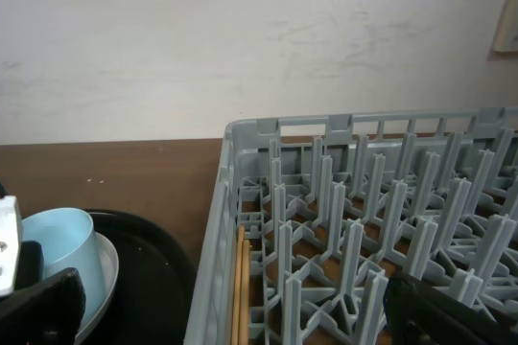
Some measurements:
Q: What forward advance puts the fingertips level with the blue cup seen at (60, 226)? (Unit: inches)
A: 6.5 in
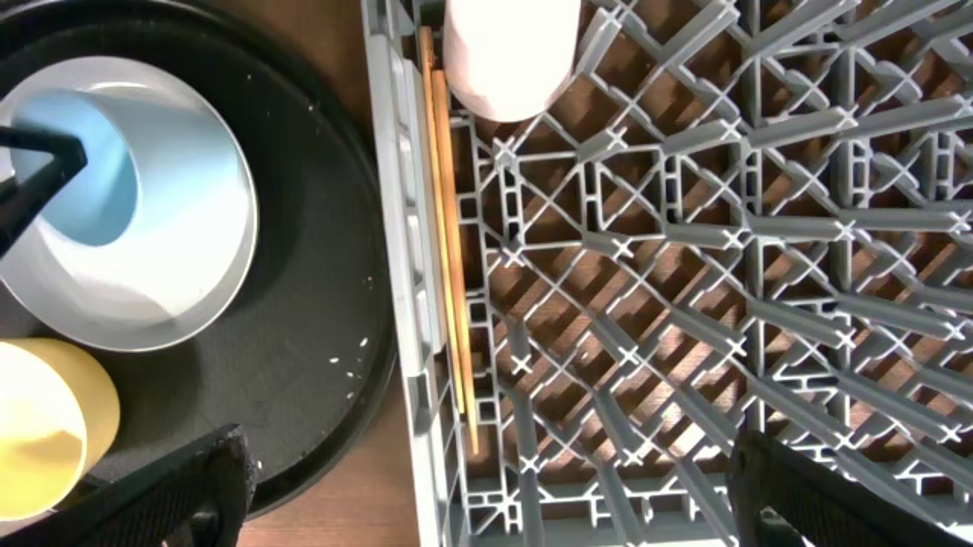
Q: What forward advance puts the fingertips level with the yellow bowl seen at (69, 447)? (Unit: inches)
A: 7.7 in
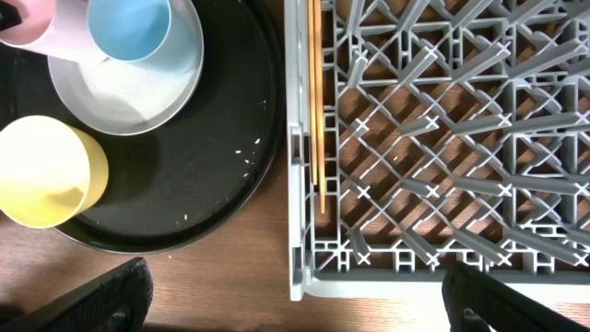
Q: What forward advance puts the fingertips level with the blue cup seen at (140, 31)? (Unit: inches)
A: 9.4 in
